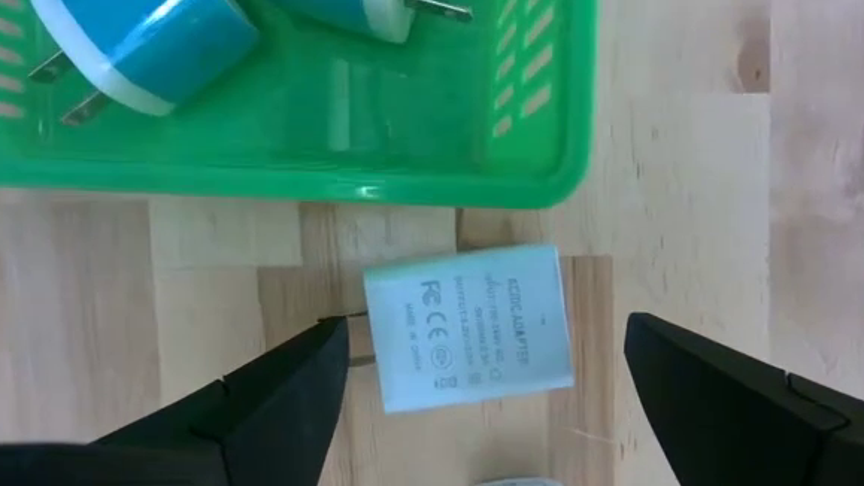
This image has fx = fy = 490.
If someone accidentally deleted half the image and the blue charger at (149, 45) vanished, which half went, right or left?
[a] right
[b] left

[b] left

Suppose the blue charger moved straight down the image without any sideways drift. Would it end up in the right half of the frame?
[a] yes
[b] no

[b] no

